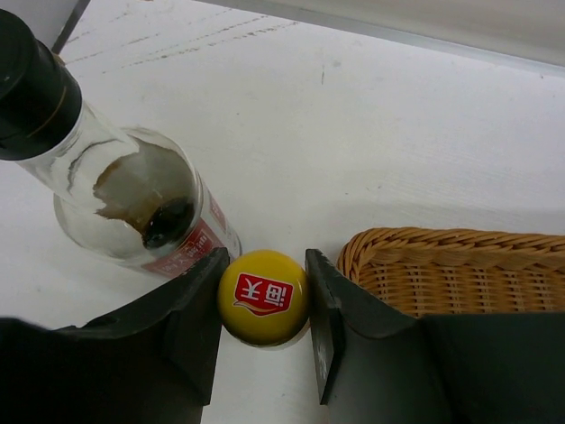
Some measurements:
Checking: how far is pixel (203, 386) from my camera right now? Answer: 0.096 metres
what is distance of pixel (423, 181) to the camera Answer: 0.335 metres
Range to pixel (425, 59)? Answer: 0.378 metres
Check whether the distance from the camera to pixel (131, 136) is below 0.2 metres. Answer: yes
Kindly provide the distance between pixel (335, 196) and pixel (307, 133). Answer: 0.071 metres
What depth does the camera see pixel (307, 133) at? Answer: 0.352 metres
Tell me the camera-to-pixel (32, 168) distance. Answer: 0.098 metres
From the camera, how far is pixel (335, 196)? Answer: 0.331 metres
